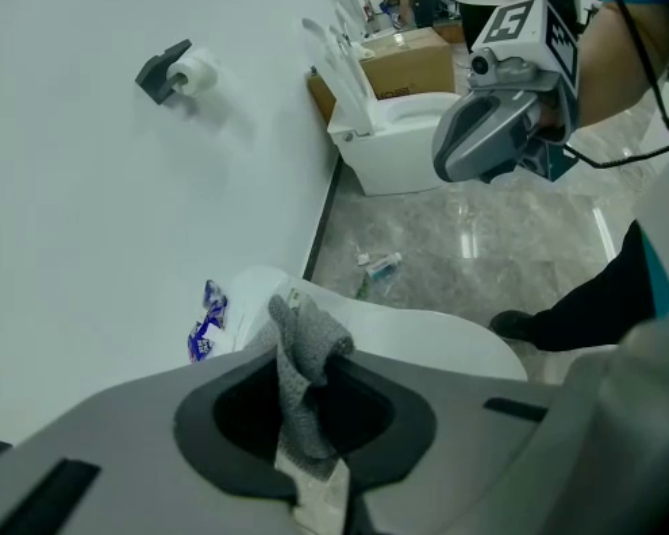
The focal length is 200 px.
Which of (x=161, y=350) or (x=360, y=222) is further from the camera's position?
(x=360, y=222)

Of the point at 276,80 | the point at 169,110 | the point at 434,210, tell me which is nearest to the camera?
the point at 169,110

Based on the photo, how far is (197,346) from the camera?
35.0cm

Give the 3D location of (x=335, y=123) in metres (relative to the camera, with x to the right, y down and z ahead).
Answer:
(0.028, -0.678, 0.837)

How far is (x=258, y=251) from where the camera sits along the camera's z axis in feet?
2.475

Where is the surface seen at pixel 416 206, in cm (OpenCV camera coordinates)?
(45.5, -32.4, 107.0)

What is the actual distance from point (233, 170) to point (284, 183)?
29.1cm

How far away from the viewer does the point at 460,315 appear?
0.810 metres

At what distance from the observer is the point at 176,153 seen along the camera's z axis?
40.2 centimetres

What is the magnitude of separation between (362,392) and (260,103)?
3.161ft

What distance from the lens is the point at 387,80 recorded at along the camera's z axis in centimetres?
83.2

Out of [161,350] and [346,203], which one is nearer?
[161,350]

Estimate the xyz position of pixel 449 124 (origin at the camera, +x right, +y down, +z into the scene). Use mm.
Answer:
(115, -130, 160)

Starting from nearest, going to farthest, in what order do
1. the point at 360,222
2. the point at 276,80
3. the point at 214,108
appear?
the point at 214,108
the point at 276,80
the point at 360,222

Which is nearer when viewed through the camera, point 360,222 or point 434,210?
point 434,210

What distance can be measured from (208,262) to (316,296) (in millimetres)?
352

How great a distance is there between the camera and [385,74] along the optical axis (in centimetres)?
80.8

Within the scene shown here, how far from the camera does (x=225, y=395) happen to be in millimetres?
61

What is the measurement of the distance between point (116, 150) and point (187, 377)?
57.2 cm

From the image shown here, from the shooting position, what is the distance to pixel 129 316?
1.132 ft

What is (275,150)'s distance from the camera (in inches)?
30.22

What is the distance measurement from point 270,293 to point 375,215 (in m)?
0.892

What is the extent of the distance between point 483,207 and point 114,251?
4.687ft
